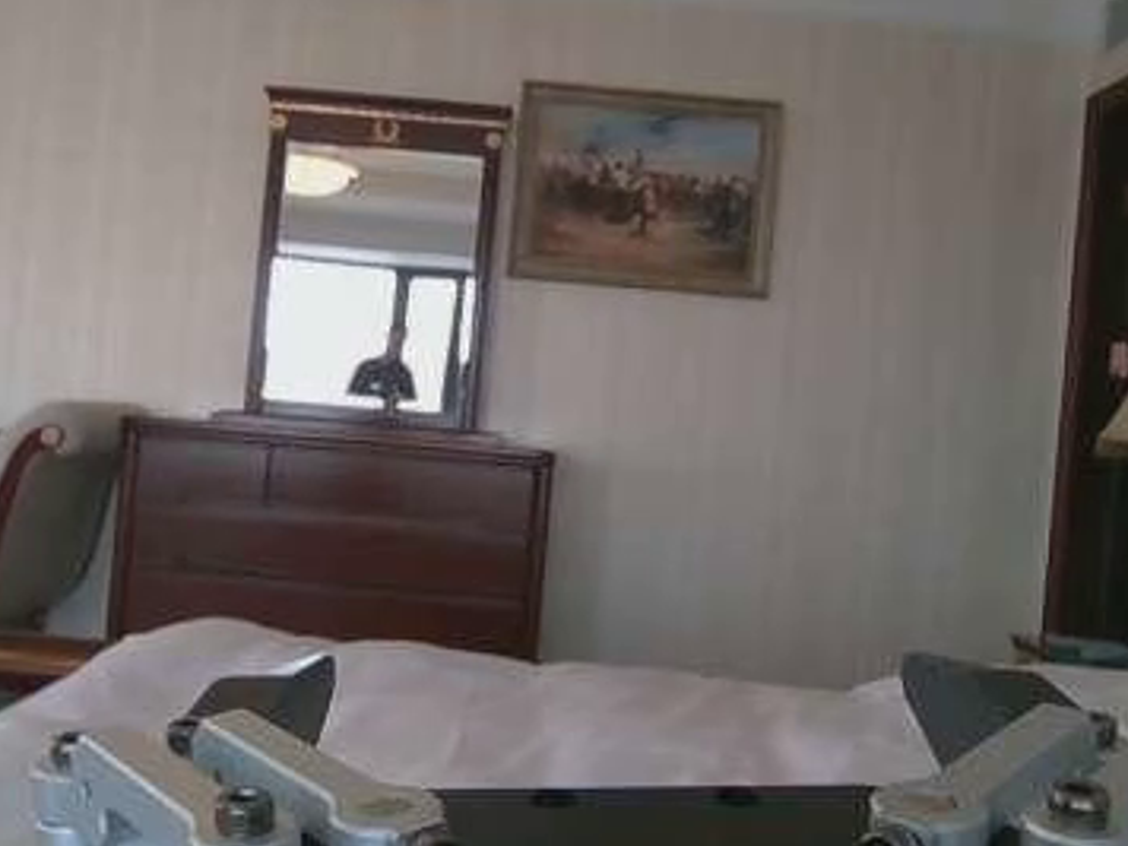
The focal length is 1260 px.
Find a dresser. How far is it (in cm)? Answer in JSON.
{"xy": [346, 533], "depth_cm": 328.2}
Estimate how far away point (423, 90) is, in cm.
377.5
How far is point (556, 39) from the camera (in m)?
3.787
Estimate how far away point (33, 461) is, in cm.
302.4
